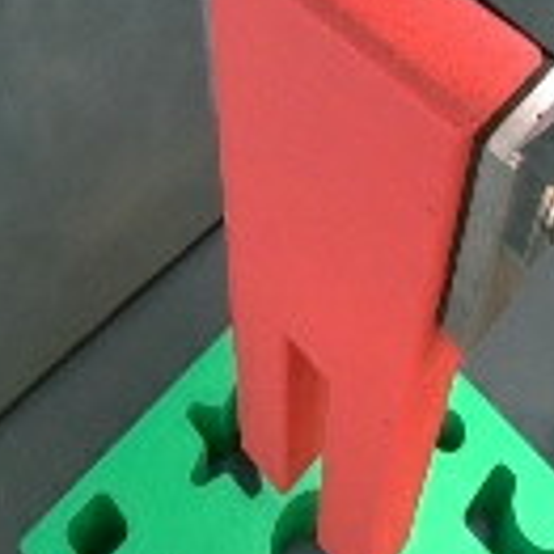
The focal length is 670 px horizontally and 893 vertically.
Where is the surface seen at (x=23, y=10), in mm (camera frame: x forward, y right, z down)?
(415, -154, -122)

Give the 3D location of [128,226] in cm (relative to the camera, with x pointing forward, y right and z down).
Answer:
(46.5, -10.2, -2.6)

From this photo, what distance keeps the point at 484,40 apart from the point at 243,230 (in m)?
0.08

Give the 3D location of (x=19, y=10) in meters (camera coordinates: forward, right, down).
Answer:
(0.414, -0.156, -0.121)

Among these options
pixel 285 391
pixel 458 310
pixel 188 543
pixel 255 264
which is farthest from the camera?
pixel 188 543

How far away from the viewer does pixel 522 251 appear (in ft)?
0.38

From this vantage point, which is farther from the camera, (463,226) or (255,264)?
(255,264)

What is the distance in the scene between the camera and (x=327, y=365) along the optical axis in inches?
6.85

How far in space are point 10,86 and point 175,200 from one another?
0.399 feet

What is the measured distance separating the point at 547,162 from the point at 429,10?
3.3 centimetres

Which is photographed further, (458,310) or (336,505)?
(336,505)

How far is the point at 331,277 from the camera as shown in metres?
0.15

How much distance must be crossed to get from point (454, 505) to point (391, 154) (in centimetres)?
27.5

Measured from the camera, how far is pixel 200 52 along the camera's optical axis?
0.49 meters

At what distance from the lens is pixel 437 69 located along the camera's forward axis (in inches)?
4.48

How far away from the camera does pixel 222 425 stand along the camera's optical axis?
40.0 cm

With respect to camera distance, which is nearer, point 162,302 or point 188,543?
point 188,543

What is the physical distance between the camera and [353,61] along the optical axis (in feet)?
0.39

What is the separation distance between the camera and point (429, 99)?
11.1 cm

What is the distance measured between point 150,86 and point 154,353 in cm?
13.8

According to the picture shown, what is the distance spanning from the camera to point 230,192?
173 mm

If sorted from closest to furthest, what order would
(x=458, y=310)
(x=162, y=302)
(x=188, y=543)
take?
1. (x=458, y=310)
2. (x=188, y=543)
3. (x=162, y=302)
